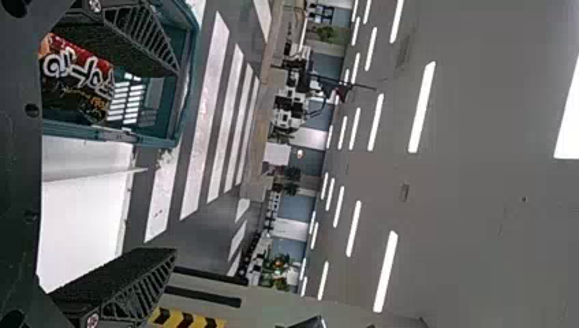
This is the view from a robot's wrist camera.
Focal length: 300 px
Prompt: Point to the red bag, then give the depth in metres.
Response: <77, 78>, 0.4 meters

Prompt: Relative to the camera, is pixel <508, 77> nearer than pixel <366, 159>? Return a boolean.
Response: True

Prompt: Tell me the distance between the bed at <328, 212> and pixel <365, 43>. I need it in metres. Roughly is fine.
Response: Not visible.

